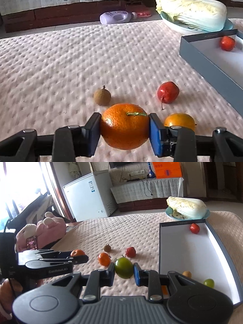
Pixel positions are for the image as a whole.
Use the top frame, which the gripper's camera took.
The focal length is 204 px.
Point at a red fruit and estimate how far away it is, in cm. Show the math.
Position in the image: (168, 92)
Endpoints: (158, 99), (177, 85)
Apparent span = √((177 − 158)² + (99 − 85)²) = 24 px
True span ≈ 3.4 cm
Depth = focal length × true span / apparent span = 204 × 3.4 / 24 = 28.9 cm
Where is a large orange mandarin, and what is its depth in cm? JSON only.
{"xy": [125, 126], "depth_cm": 13.7}
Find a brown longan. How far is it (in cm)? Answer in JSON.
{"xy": [101, 96], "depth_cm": 28.7}
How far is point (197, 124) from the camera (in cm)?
26.2
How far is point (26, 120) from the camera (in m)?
0.265
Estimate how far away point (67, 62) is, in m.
0.392
